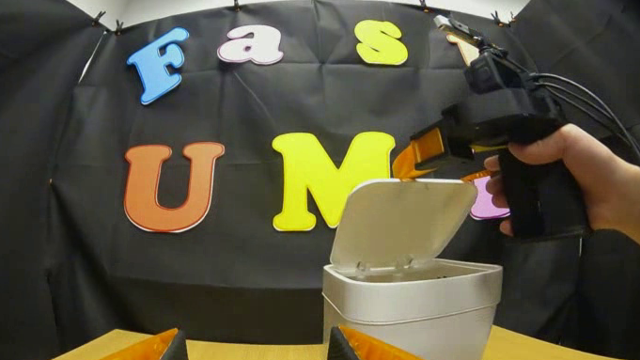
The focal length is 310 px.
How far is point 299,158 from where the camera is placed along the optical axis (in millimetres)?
777

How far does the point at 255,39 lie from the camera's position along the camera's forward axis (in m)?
0.865

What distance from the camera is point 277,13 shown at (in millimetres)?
895

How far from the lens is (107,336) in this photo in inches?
19.53

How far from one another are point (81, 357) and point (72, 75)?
92.6 cm

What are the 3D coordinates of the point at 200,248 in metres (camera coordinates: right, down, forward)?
(-0.296, 0.195, 0.689)

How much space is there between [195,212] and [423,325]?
640mm

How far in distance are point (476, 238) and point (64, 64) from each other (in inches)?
54.95

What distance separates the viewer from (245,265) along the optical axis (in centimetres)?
68.9

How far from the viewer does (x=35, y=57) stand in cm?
49.5

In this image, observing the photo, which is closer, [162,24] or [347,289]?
[347,289]

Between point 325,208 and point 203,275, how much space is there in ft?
1.193

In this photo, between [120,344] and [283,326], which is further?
[283,326]

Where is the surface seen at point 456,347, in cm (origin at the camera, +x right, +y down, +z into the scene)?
(14.8, 18.1, 23.6)

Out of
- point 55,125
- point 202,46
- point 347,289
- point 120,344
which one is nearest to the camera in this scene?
point 347,289

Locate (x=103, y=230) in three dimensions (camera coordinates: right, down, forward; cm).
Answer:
(-57.4, 14.7, 64.1)

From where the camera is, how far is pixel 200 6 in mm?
933

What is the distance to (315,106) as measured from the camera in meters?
0.819

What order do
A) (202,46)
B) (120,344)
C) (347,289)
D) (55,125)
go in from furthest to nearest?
(202,46), (55,125), (120,344), (347,289)

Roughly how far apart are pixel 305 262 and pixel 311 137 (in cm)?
36.7

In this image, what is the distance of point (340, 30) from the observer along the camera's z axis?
0.888m

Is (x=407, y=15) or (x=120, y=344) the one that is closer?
(x=120, y=344)

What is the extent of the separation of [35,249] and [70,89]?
22.61 inches
